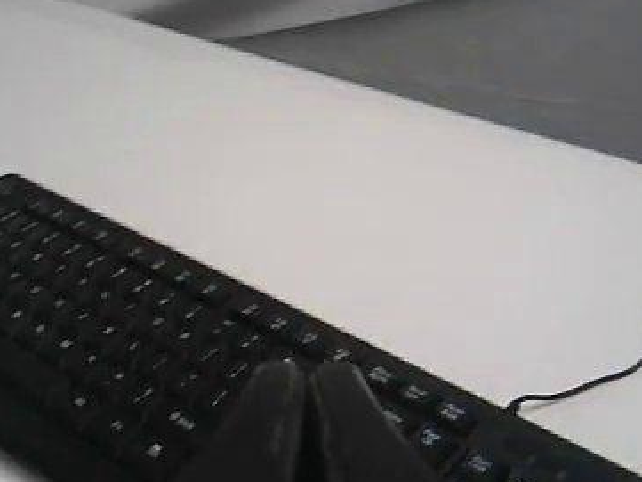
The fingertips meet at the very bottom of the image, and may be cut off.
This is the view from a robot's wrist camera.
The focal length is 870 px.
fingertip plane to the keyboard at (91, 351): 28.0 cm
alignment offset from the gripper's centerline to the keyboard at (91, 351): left by 9.7 cm, down by 13.2 cm
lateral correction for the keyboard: left by 9.7 cm
